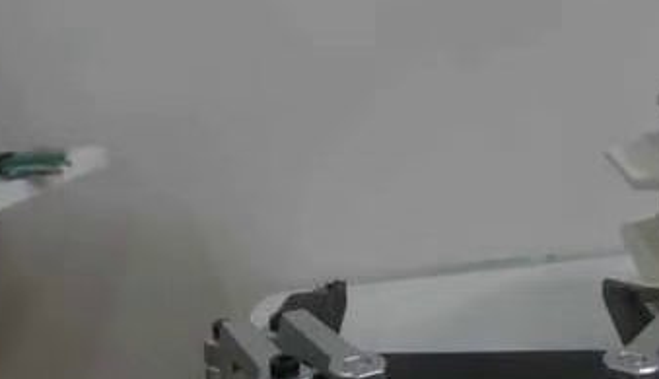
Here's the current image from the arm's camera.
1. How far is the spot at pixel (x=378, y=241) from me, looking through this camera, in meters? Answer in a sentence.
The spot at pixel (x=378, y=241) is at a depth of 0.748 meters.
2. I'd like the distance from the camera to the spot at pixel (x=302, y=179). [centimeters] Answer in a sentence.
The spot at pixel (x=302, y=179) has a depth from the camera of 74.7 centimeters.
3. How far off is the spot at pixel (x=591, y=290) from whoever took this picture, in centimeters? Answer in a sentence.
Seen from the camera, the spot at pixel (x=591, y=290) lies at a depth of 61.6 centimeters.
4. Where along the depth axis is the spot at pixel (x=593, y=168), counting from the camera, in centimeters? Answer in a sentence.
The camera is separated from the spot at pixel (x=593, y=168) by 66.7 centimeters.
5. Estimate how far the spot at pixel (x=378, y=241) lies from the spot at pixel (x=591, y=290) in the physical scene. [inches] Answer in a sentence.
As the crow flies, the spot at pixel (x=591, y=290) to the spot at pixel (x=378, y=241) is 9.7 inches.
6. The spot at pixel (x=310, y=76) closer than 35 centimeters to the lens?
Nope.
